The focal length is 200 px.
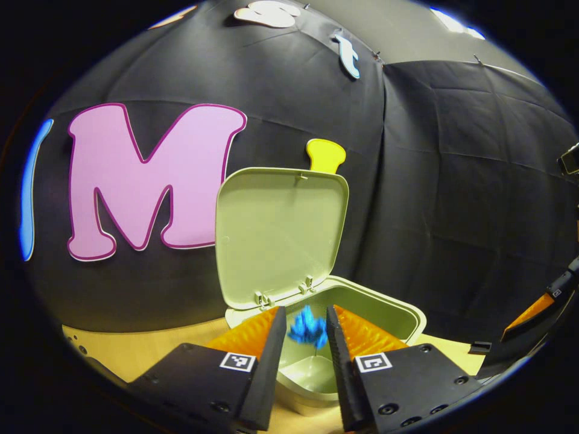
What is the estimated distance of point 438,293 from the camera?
0.58 m

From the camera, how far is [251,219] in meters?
0.20

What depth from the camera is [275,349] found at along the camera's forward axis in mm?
82

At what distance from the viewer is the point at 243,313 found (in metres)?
0.22

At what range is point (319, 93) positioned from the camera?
0.41 metres

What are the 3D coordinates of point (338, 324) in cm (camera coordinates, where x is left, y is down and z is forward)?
(-3.0, 7.8, 10.2)

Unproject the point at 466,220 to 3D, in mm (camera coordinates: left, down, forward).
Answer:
(-686, 12, 516)

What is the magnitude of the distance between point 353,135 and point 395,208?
16.34 inches

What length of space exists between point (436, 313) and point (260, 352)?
913 mm

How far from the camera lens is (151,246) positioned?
0.884 ft

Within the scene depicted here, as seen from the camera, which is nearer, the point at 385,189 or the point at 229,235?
the point at 229,235

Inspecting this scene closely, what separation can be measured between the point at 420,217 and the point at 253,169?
2.477 feet

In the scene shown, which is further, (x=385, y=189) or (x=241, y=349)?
(x=385, y=189)

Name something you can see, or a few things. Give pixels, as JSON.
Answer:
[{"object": "crumpled paper", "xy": [308, 328]}]

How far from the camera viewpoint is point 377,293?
0.25 meters

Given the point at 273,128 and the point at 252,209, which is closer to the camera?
the point at 252,209

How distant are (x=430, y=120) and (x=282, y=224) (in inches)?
34.98

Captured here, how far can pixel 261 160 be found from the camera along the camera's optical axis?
363mm
